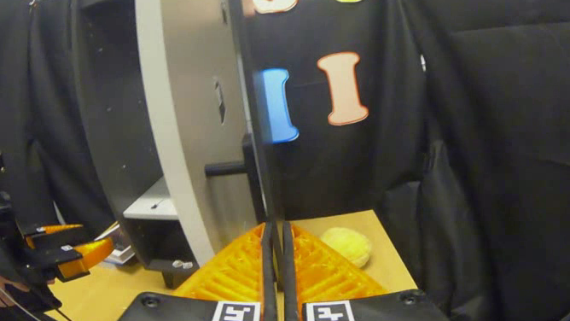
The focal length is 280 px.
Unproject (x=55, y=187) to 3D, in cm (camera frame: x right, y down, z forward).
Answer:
(-100.1, 20.0, 89.9)

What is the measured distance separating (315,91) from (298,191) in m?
0.47

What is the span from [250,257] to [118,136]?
492mm

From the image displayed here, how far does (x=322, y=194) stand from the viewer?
116.1 centimetres

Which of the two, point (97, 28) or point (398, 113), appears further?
point (398, 113)

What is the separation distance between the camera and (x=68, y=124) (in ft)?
2.83

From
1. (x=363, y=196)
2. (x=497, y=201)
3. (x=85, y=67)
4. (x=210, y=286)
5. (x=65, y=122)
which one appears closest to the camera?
(x=210, y=286)

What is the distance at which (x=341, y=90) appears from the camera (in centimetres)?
102.0

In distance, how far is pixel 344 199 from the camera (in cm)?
118.3

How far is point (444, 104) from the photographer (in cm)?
84.2

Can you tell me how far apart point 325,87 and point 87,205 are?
1.17 metres

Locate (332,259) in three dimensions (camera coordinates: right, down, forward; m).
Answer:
(0.019, 0.046, 0.102)

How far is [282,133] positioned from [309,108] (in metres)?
0.15

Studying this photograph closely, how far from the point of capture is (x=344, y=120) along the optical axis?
1.06 metres

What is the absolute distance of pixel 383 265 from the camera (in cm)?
74.8

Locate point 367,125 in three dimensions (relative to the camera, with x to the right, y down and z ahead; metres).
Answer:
(0.338, -0.156, 1.079)

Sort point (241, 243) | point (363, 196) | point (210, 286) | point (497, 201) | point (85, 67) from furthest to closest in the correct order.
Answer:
point (363, 196) > point (497, 201) > point (85, 67) > point (241, 243) > point (210, 286)

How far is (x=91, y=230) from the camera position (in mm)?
1002

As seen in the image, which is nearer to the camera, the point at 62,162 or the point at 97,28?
the point at 97,28

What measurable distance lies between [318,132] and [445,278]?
90.3 centimetres

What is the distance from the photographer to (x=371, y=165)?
3.755 feet

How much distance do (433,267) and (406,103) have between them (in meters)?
0.81
